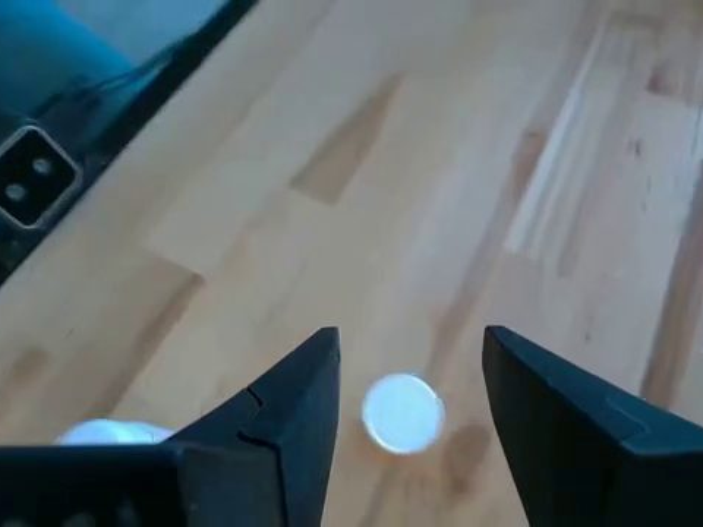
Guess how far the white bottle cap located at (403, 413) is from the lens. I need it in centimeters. 16.3cm
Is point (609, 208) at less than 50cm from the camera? yes
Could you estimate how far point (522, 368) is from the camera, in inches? 3.2in
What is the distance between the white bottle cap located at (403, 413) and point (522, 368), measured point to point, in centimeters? 8.8cm
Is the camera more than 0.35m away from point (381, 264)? no
